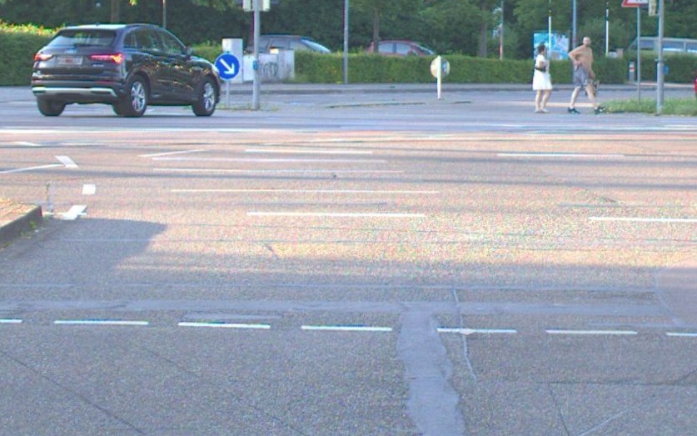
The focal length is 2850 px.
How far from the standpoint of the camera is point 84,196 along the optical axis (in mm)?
27161

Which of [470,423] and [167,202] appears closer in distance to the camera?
[470,423]

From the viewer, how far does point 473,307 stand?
17333 millimetres

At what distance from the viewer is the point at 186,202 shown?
86.3ft

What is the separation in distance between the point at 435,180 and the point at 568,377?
15417 mm

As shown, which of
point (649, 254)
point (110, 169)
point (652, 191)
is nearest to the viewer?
point (649, 254)

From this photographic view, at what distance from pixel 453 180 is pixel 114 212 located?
5.47m

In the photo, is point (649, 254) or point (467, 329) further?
point (649, 254)

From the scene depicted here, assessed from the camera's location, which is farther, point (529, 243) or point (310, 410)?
point (529, 243)

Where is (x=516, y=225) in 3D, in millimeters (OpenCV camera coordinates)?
(1443, 65, 24520)

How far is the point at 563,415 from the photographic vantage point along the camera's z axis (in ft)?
41.9

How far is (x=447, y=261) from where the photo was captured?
2067 centimetres

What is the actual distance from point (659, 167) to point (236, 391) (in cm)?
1965

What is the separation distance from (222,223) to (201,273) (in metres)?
5.04

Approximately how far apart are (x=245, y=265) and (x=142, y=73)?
2815cm

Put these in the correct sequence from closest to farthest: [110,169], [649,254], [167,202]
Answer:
[649,254], [167,202], [110,169]

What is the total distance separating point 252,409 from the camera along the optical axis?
501 inches

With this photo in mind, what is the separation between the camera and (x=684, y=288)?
19.2 metres

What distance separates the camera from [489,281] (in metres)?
19.3

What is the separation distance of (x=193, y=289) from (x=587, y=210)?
344 inches

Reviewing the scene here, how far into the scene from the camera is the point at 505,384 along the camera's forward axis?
13.9m

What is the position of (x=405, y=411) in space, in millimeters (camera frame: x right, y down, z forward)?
(258, 859, 12837)

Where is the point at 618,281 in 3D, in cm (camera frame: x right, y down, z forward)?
(184, 43, 1946)
